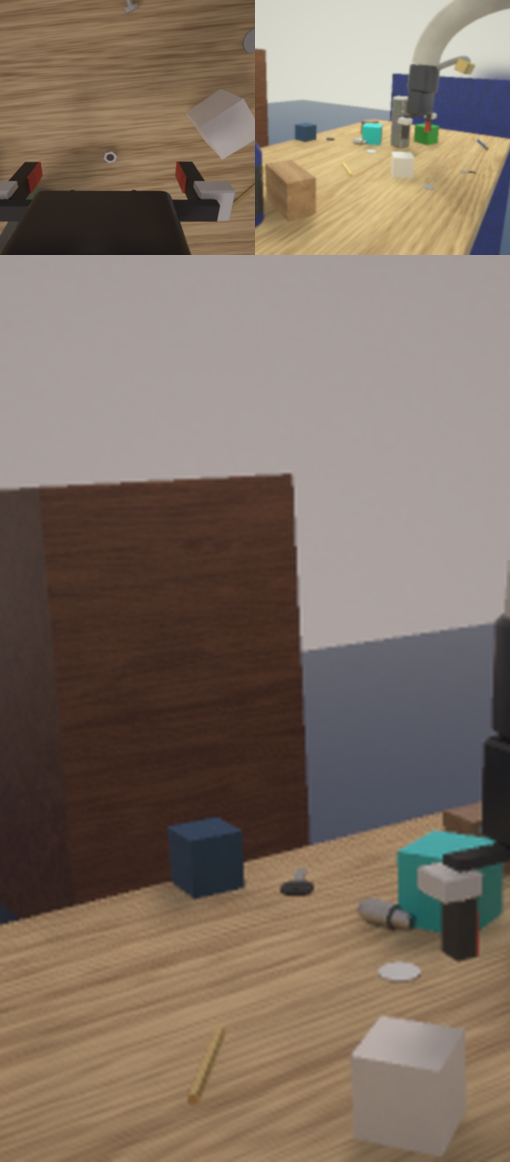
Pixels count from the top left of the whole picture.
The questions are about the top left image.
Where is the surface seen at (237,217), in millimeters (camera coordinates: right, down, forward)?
(140, 114, 273)

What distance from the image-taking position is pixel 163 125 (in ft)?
0.728

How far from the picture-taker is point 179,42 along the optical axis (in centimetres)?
19.2

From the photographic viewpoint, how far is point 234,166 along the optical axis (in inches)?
9.63

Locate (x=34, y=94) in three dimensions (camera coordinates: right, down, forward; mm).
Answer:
(-91, -32, 203)

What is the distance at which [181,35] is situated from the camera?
0.191 meters

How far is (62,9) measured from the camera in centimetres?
17.8

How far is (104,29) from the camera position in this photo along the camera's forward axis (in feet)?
0.607

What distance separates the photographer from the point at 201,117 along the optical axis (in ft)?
0.628

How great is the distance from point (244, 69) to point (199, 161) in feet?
0.342

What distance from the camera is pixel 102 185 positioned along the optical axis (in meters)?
0.246

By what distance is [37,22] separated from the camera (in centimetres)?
18.0

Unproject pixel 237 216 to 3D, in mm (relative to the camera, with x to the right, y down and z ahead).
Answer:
(139, 112, 272)
